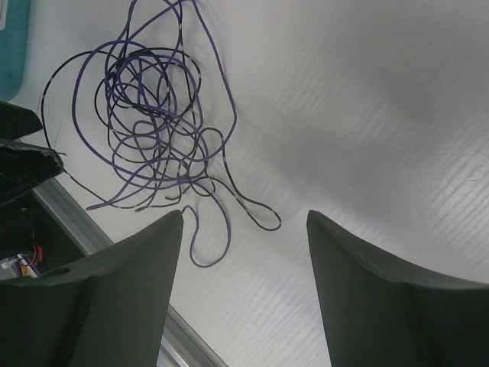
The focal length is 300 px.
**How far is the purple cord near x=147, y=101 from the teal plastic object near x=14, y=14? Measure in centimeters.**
17.3

